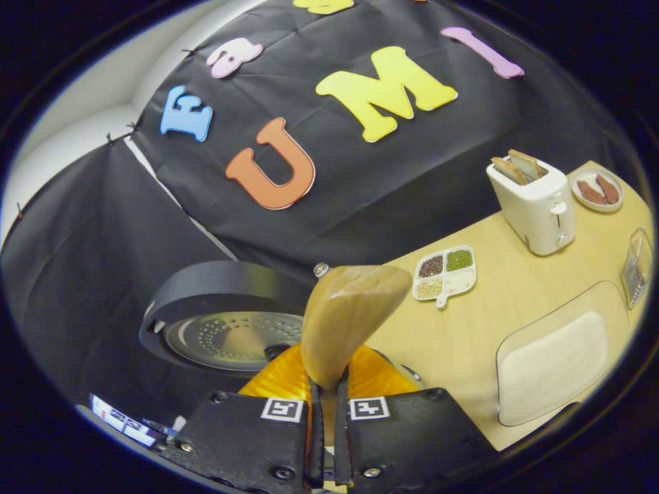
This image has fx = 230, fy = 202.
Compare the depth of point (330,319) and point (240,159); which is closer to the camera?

point (330,319)

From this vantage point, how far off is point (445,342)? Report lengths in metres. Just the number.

0.327

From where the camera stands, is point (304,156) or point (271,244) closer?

point (304,156)

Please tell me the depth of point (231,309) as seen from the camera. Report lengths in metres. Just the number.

0.150

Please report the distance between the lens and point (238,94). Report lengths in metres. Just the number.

0.537

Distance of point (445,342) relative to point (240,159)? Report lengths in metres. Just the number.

0.823

